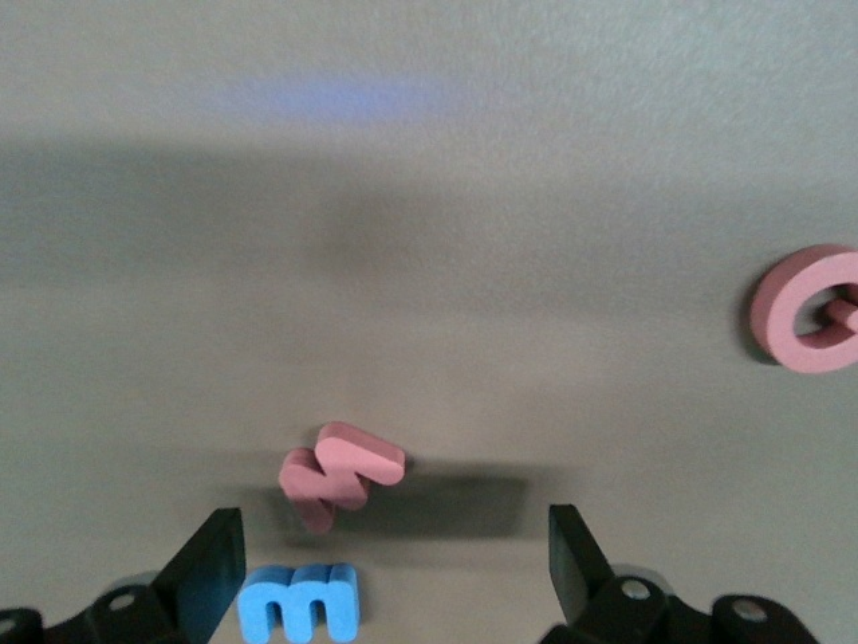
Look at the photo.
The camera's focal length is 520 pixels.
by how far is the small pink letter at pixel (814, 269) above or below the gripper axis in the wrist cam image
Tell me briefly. Moving 8 cm up aligns it.
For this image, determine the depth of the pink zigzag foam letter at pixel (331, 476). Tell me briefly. Looks like 14 cm.
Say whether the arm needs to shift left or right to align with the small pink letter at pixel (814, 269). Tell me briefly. Right, I think.
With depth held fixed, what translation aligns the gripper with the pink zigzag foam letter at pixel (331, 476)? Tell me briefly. Approximately 2 cm left and 2 cm up.
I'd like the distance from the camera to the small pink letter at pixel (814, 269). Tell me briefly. 12 cm.
